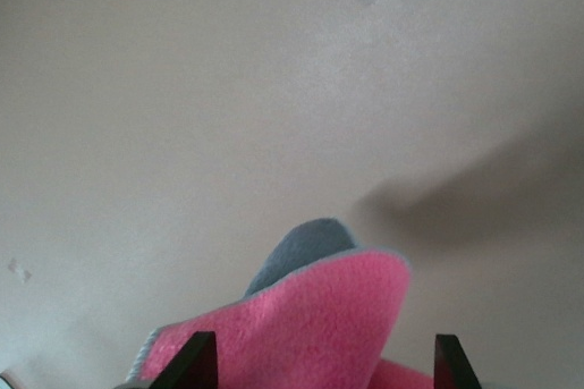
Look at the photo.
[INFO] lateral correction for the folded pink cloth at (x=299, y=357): 0.009 m left
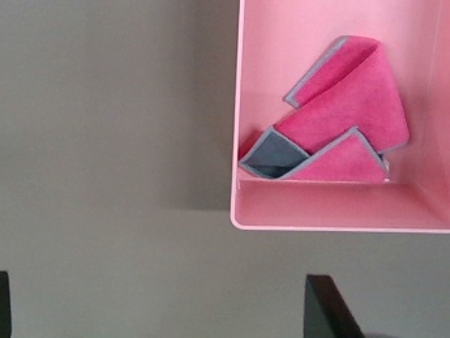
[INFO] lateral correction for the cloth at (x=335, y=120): 0.173 m right
